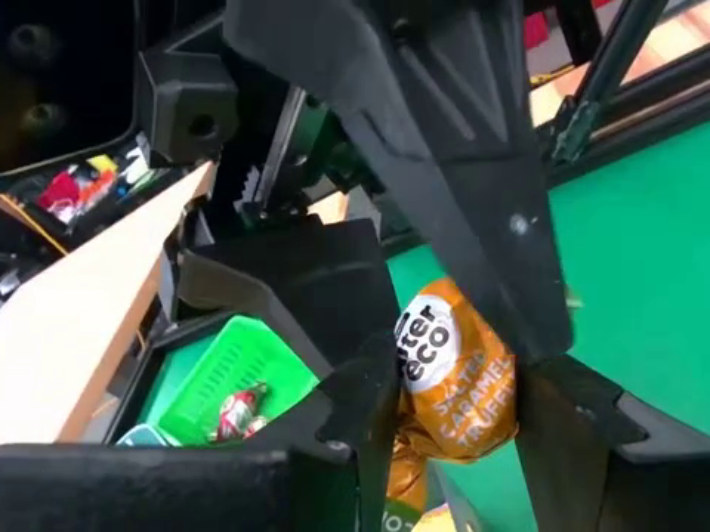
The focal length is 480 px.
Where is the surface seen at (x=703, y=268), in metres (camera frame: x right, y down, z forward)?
(0.204, 0.001, 0.264)

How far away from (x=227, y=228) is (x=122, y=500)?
11.1 cm

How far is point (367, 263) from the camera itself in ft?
0.482

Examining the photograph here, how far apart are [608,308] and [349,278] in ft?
0.706

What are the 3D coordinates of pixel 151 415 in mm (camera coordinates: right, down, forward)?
(-215, 160, 522)

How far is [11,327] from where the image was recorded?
1.067m

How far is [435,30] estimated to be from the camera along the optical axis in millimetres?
87

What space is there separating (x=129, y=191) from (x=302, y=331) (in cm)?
192.3

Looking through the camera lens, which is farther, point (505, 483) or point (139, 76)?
point (505, 483)

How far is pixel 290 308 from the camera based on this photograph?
0.418 ft

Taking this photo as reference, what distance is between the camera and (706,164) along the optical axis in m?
0.309

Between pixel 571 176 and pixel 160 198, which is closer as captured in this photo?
pixel 571 176

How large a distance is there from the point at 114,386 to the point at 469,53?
2.156 feet

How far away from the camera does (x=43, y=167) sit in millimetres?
116

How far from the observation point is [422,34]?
8.6 centimetres

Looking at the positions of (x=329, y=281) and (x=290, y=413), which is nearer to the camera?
(x=290, y=413)

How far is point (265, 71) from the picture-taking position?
114mm

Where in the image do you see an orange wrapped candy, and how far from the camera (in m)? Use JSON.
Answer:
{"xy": [456, 387], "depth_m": 0.087}
